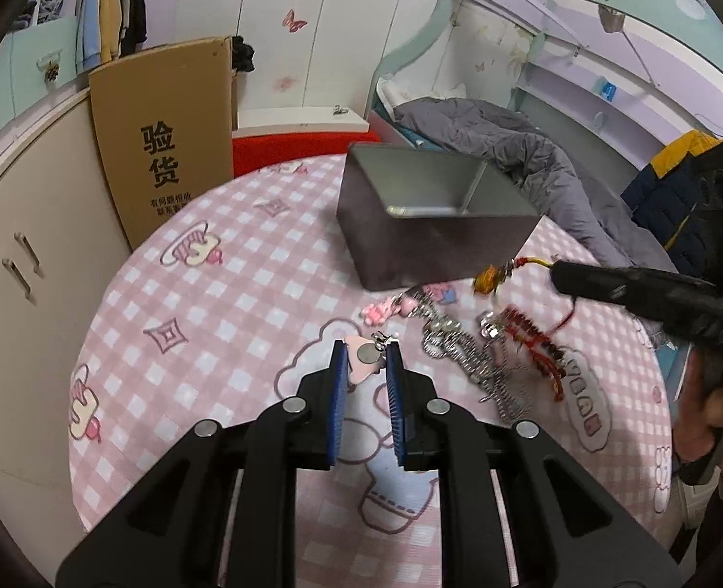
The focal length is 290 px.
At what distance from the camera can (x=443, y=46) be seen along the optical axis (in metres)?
1.188

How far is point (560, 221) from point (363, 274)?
81.4 centimetres

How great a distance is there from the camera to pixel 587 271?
0.369ft

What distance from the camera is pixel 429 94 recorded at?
1.391 meters

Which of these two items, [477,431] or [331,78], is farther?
[331,78]

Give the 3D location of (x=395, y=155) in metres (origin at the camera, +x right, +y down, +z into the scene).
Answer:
(0.027, -0.112, 0.217)

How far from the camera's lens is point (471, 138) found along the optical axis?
3.485 ft

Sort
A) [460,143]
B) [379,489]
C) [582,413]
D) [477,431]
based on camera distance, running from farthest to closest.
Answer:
1. [460,143]
2. [582,413]
3. [379,489]
4. [477,431]

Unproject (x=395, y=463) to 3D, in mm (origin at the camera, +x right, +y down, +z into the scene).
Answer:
(17, 89, 134)

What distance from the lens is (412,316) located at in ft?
0.644

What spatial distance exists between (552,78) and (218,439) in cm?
229.5

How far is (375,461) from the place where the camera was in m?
0.133

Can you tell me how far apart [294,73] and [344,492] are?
1607mm

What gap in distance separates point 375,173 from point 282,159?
1.131m

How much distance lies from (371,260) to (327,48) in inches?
59.29

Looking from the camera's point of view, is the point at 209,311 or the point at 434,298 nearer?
the point at 209,311

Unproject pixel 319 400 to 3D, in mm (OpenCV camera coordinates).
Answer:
(-13, 33, 84)

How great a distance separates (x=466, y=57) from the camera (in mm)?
1276

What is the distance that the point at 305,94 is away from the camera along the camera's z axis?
1256mm

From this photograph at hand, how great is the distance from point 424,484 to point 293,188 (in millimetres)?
261

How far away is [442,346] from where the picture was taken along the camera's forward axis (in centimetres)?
18.5

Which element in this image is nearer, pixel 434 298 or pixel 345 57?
pixel 434 298

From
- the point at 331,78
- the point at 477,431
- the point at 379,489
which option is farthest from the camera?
the point at 331,78
